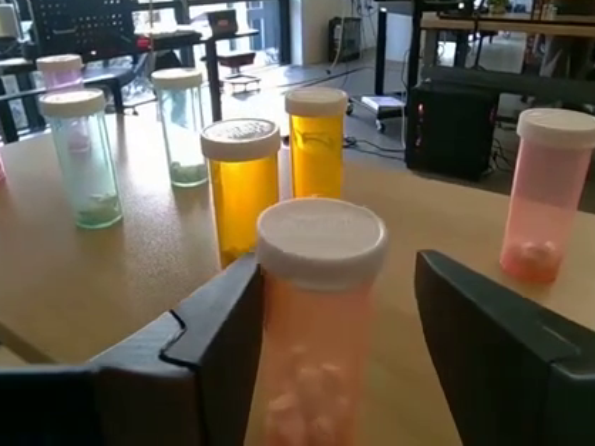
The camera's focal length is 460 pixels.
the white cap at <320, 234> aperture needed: 2.7 cm
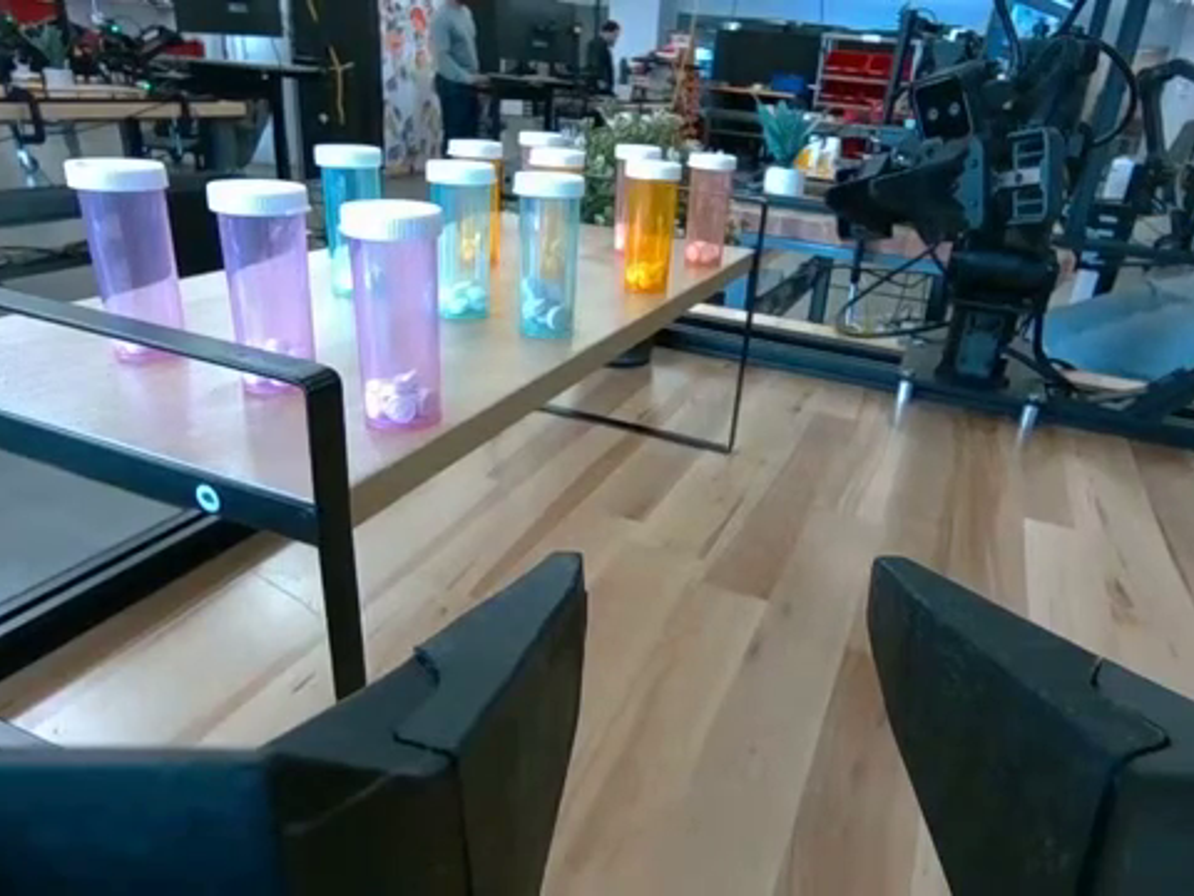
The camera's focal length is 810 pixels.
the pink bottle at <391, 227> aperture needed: 2.1 cm
